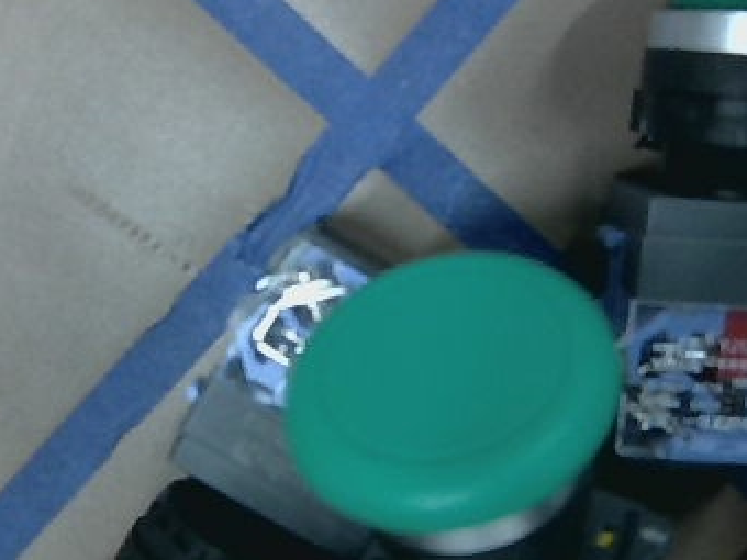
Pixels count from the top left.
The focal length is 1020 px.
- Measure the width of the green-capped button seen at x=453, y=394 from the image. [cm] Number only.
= 3.7
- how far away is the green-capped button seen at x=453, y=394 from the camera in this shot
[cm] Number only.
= 11.0
